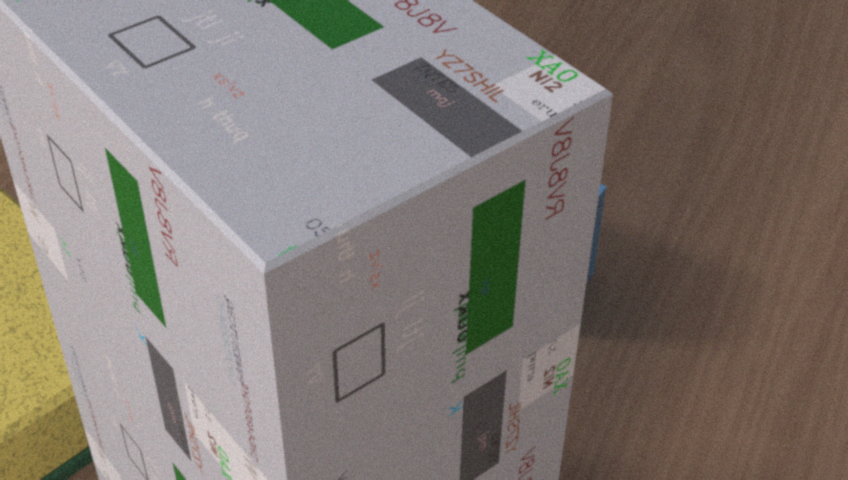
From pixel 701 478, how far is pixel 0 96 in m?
0.216

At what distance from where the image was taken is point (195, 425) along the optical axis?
0.680ft

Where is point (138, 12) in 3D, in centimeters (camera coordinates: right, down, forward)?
(-4.4, -3.5, 19.1)

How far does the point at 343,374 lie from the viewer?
6.83 inches

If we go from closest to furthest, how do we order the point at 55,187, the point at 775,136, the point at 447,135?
1. the point at 447,135
2. the point at 55,187
3. the point at 775,136

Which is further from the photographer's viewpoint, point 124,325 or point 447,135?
point 124,325

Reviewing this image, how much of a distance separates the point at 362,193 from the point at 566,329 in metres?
0.062

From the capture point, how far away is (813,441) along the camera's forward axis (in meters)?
0.350

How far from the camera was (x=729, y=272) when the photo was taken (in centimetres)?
40.0

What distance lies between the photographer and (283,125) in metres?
0.170

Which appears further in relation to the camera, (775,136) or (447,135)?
(775,136)

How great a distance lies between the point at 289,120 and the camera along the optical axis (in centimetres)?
17.1

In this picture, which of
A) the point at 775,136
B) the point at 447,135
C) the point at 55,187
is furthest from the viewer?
the point at 775,136

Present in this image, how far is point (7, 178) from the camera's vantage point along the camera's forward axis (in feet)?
1.413

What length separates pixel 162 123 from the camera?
0.560ft

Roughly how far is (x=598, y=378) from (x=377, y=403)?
19.3cm

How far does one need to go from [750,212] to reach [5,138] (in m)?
0.271

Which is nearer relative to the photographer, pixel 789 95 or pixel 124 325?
pixel 124 325

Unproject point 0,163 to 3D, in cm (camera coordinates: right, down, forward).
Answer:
(-15.0, -2.7, 43.7)

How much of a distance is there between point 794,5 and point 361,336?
0.399 metres

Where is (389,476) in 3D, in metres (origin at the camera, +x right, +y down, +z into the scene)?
(-0.006, 0.038, 0.198)

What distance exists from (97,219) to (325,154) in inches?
2.10

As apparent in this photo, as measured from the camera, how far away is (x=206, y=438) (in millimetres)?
205
